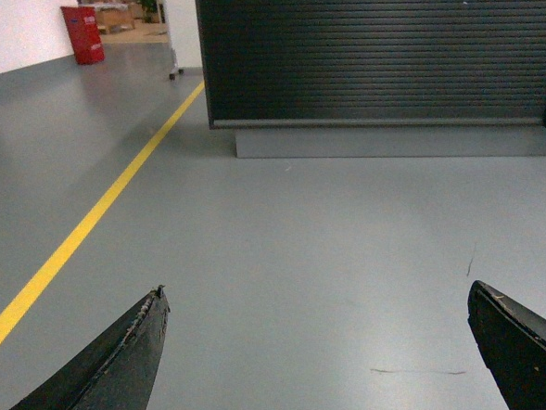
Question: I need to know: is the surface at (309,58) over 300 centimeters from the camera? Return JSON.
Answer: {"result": false}

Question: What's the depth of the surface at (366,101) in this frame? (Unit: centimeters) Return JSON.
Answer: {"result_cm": 146.9}

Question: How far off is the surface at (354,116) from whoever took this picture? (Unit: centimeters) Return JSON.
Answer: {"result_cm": 149.8}

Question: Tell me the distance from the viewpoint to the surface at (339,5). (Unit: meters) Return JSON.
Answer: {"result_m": 1.320}

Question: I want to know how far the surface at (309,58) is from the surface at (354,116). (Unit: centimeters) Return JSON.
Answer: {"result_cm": 28.6}

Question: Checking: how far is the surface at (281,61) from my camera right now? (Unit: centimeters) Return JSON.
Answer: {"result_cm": 142.4}

